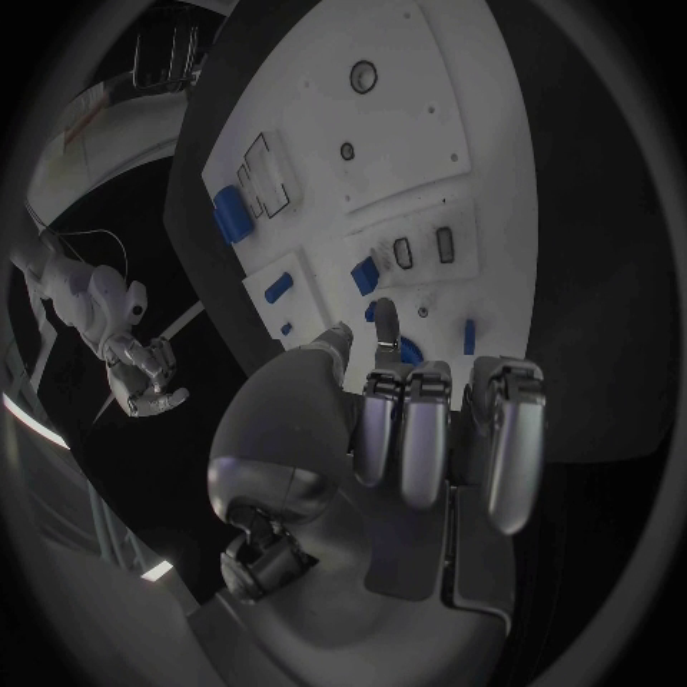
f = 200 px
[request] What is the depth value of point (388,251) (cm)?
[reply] about 16.3 cm
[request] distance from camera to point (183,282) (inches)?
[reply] about 47.3 in
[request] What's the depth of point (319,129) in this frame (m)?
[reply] about 0.129 m
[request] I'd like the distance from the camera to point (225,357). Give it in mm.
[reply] about 1400 mm
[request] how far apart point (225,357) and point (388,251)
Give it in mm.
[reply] about 1601 mm
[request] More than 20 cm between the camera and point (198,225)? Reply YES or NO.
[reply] YES
